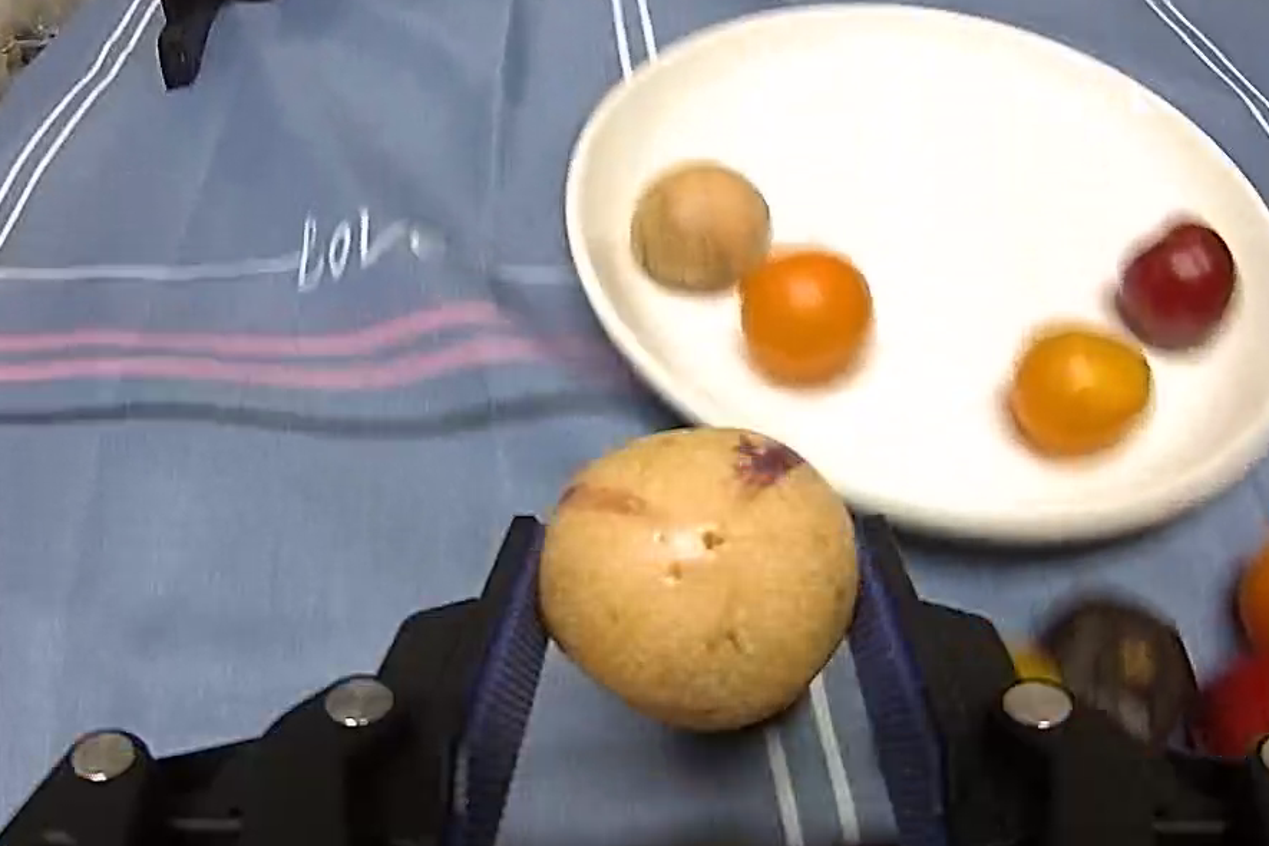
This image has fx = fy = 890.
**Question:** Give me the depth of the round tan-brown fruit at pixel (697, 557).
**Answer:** 3.9 in.

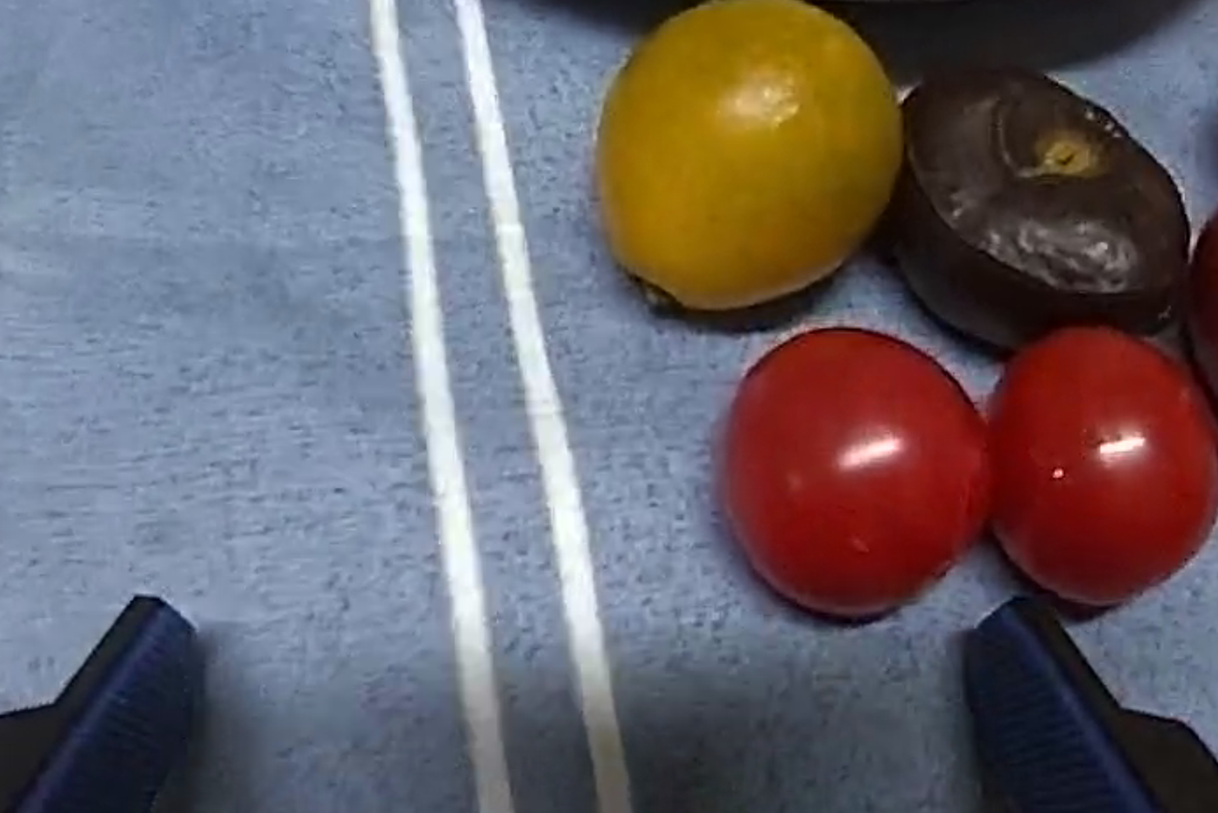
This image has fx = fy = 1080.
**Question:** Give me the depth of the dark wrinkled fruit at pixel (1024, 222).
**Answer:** 5.1 in.

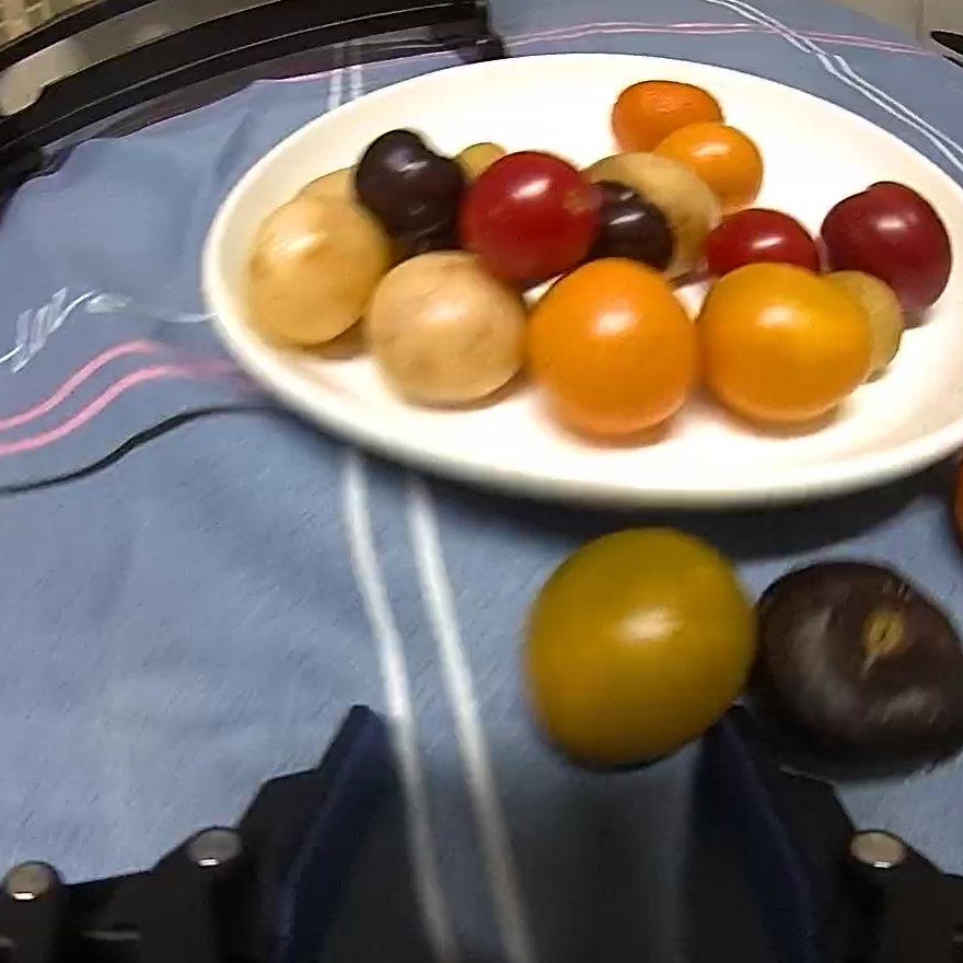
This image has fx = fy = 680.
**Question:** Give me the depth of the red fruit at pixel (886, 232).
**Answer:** 6.2 in.

